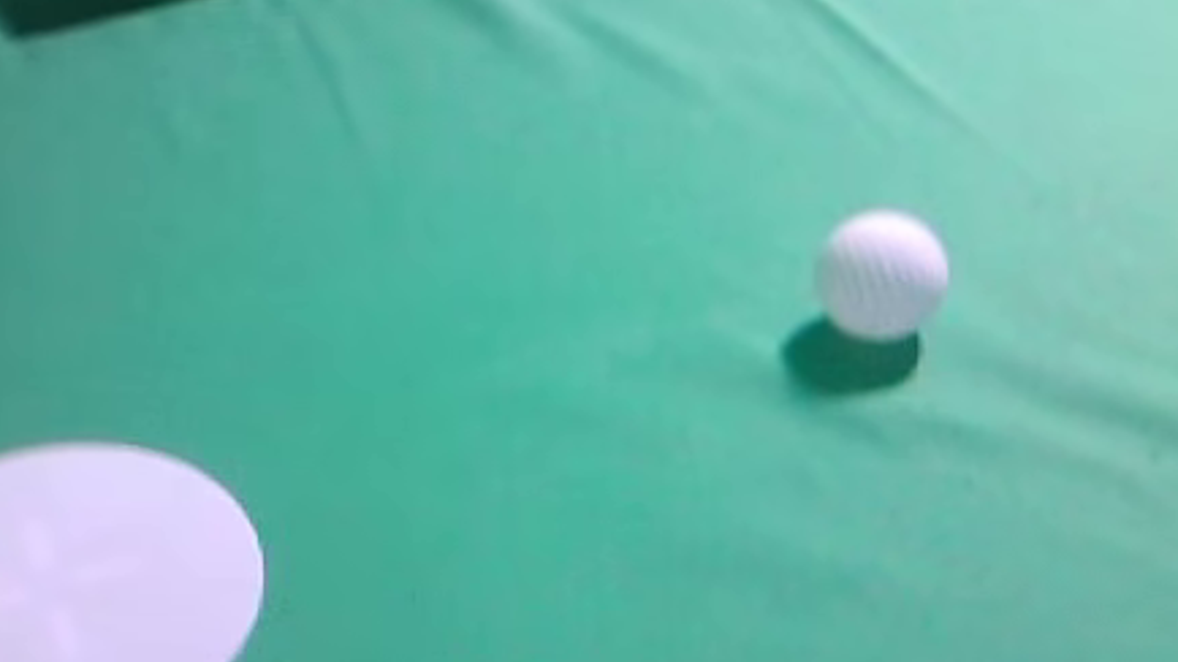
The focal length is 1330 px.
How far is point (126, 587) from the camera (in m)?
0.386
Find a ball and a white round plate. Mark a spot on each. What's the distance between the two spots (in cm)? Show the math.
Ball: at (883, 261), depth ≈ 41.0 cm
White round plate: at (44, 603), depth ≈ 38.2 cm
Difference across the image ≈ 26.8 cm
Depth difference = 41.0 − 38.2 = 2.8 cm
Distance = √(difference across the image² + depth difference²) = √(26.8² + 2.8²) = 26.9 cm
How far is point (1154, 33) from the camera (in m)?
0.559
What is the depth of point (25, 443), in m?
0.449
